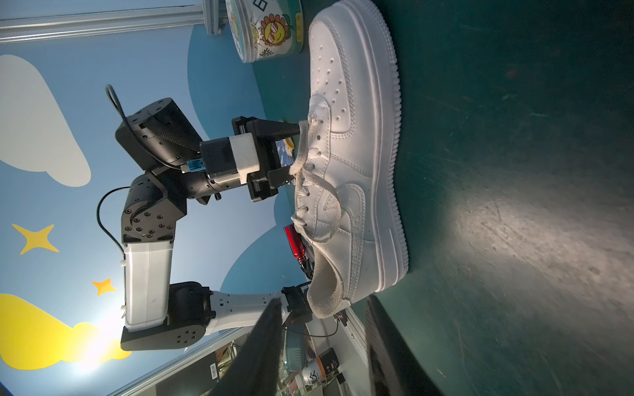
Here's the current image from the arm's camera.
Input: Determine where the shoe lies with respect to the gripper's fingertips, reporting x, y, z in inches with camera axes x right, y down, z forward.
Output: (1.0, -0.7, 4.2)
